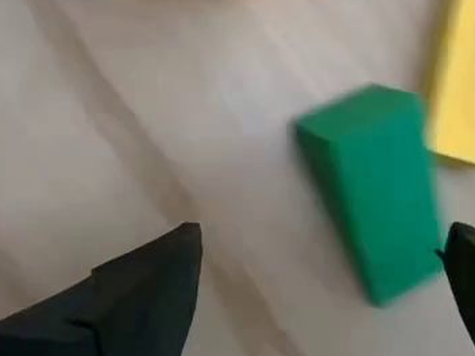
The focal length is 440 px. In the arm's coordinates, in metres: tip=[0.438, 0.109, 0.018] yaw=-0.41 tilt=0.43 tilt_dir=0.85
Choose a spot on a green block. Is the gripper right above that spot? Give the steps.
Green block: at (359, 134)
Spot straight below the gripper: (314, 228)
Offset right in the picture ≈ 0.007 m
Offset up in the picture ≈ 0.026 m
Picture right, in the arm's axes = (cos(yaw), sin(yaw)) = (cos(-0.41), sin(-0.41)) = (0.917, -0.399)
Picture up, in the arm's axes = (-sin(yaw), cos(yaw)) = (0.399, 0.917)
Move = offset right × picture right + offset up × picture up = 0.007 × (0.917, -0.399) + 0.026 × (0.399, 0.917) = (0.017, 0.021) m
New position = tip + move = (0.438, 0.109) + (0.017, 0.021) = (0.455, 0.130) m
Distance to move = √(0.017² + 0.021²) = 0.027 m
Lined up (within 0.02 m)? 0.027 ≥ 0.02, so no
